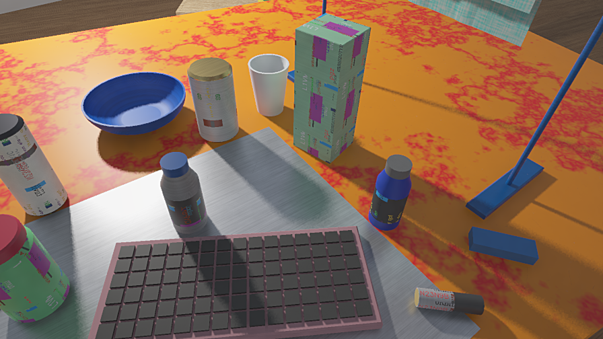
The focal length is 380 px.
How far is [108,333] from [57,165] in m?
0.314

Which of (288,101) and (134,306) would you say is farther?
(288,101)

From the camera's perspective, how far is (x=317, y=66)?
495 mm

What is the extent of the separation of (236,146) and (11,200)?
1.047ft

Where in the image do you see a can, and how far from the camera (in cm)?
(27, 169), 44.9 cm

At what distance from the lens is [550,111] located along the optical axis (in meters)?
0.461

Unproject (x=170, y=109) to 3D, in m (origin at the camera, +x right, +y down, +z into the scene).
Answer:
(-0.233, -0.106, 0.670)

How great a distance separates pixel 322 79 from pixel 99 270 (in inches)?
14.31

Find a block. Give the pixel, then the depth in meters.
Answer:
[503, 245], 0.469 meters

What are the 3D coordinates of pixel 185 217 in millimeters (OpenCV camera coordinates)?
(-143, 59, 464)

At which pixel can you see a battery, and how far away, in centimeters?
(449, 300), 40.9 centimeters

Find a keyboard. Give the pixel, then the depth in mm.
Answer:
[238, 287], 417 mm

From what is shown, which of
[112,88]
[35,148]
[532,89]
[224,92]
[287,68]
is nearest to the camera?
[35,148]

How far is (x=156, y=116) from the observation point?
2.169 feet

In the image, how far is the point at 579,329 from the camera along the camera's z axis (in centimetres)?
41.1

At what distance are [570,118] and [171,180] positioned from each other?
711mm

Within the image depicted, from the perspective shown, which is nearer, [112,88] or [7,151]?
[7,151]

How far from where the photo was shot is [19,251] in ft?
1.141

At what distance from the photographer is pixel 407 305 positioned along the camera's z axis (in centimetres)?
42.5

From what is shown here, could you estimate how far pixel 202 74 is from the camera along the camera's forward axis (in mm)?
540

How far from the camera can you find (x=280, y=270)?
1.434 ft
